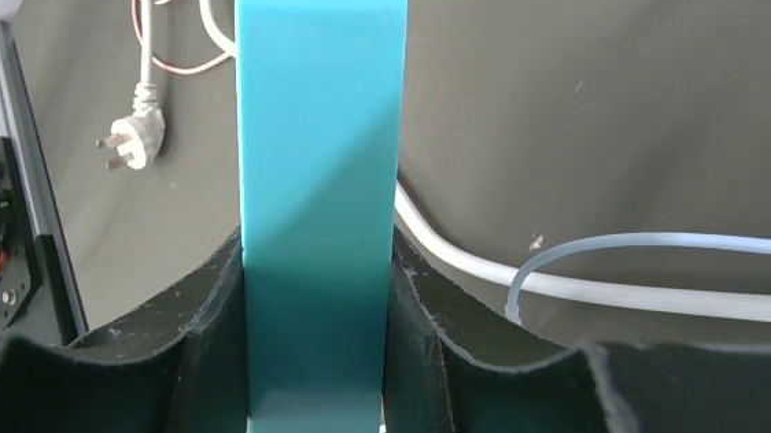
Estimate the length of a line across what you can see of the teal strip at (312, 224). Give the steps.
Actual size: about 3.0 cm
Edges: (242, 224), (393, 224)
Apparent size = 393 - 242 = 151 px
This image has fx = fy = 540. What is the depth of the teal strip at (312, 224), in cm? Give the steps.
Depth = focal length * actual size / apparent size = 540 * 3.0 / 151 = 10.7 cm
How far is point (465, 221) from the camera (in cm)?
21.3
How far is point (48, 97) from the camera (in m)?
0.52
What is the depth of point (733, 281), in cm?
15.4
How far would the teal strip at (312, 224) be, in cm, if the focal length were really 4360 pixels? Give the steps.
Depth = focal length * actual size / apparent size = 4360 * 3.0 / 151 = 86.6 cm
